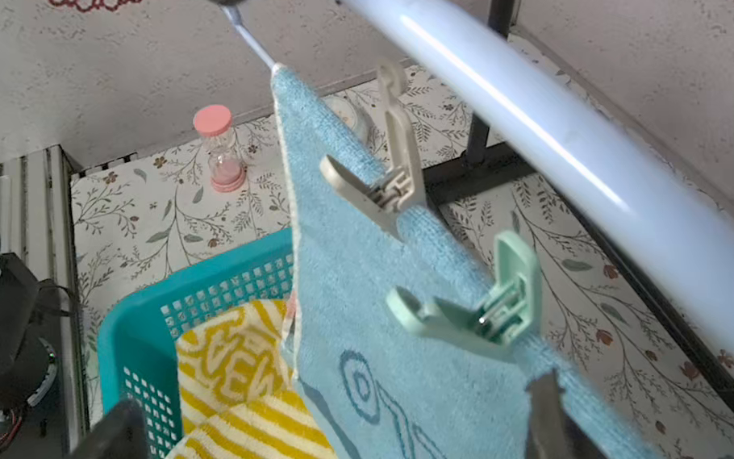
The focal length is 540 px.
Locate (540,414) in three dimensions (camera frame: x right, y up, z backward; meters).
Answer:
(0.029, -0.028, -0.099)

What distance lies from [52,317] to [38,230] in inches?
5.21

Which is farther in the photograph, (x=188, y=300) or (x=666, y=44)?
(x=666, y=44)

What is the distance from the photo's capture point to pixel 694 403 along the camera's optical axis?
536mm

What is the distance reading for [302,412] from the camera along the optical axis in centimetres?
44.9

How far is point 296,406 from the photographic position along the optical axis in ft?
1.488

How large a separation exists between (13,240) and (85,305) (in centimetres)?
14.1

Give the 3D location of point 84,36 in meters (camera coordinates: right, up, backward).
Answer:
(-0.357, 0.226, -0.634)

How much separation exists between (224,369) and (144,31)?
42.2cm

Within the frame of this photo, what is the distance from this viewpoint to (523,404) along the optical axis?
123mm

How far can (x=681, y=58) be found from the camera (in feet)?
2.178

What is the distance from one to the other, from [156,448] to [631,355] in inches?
17.20

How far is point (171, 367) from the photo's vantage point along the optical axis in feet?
1.708

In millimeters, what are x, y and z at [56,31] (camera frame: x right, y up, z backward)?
(-381, 225, -613)

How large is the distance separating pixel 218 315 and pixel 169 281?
0.054 metres

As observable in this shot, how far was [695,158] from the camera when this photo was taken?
709mm

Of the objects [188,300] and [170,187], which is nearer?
[188,300]

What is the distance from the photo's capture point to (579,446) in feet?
0.293

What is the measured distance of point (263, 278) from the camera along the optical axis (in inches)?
20.23

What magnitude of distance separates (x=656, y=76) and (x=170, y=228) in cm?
64.7
